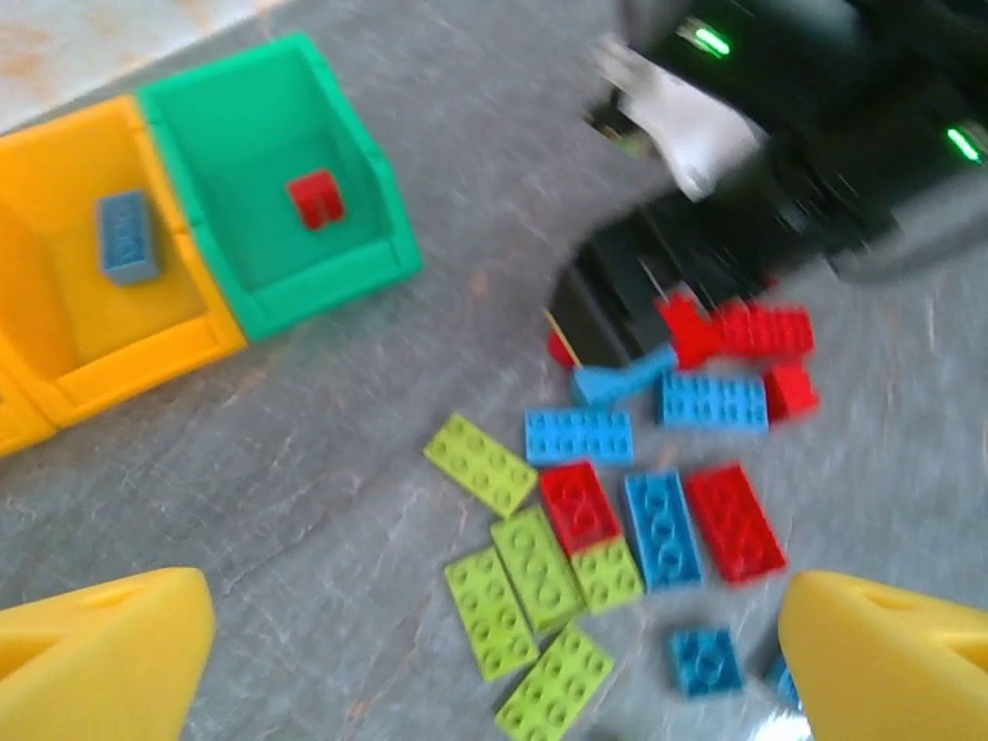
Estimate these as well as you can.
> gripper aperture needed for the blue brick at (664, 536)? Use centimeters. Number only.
3.5
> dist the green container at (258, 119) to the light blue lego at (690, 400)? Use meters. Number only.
0.362
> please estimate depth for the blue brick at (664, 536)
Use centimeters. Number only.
34.3
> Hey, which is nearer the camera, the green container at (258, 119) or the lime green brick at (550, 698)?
lime green brick
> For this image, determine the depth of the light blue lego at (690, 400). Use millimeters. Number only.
374
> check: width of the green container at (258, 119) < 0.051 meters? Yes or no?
no
